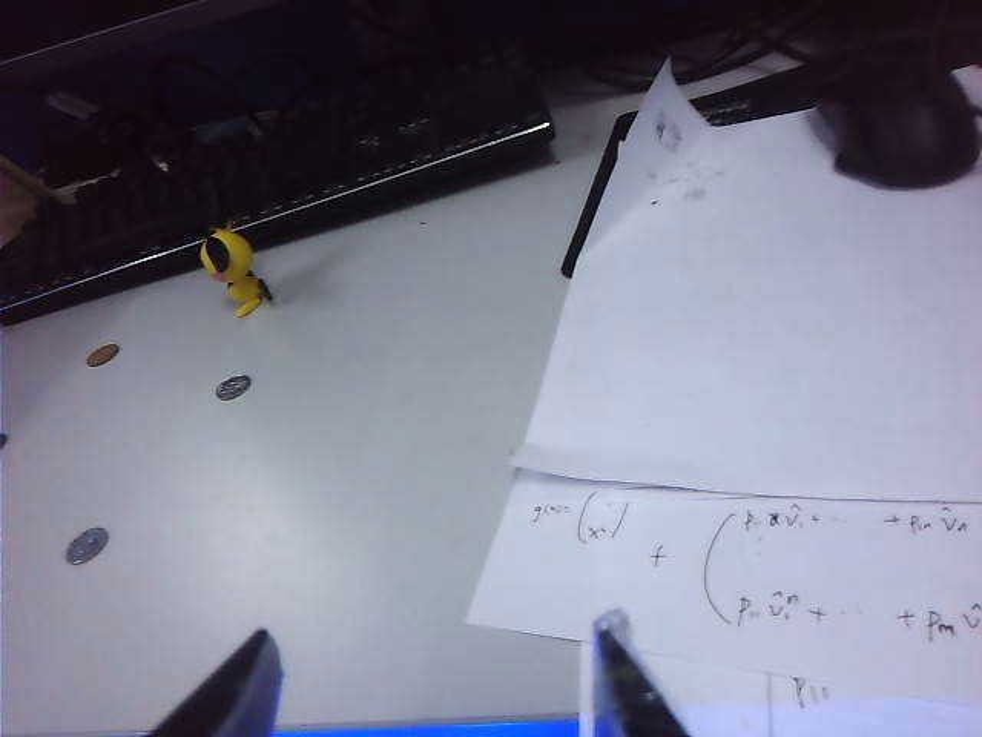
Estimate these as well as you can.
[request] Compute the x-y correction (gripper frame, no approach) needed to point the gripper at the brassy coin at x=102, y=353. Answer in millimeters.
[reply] 250 millimeters to the left, 144 millimeters down.
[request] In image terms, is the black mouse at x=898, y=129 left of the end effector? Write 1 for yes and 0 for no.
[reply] 0
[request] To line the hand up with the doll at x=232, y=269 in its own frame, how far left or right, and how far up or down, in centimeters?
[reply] 15.6 centimeters to the left, 8.6 centimeters down.
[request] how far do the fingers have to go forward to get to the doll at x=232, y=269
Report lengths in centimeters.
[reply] Approx. 31.8 centimeters.
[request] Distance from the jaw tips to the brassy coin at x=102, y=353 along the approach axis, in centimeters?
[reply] Approx. 31.5 centimeters.
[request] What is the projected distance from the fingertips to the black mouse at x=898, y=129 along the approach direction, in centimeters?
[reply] Approx. 30.5 centimeters.
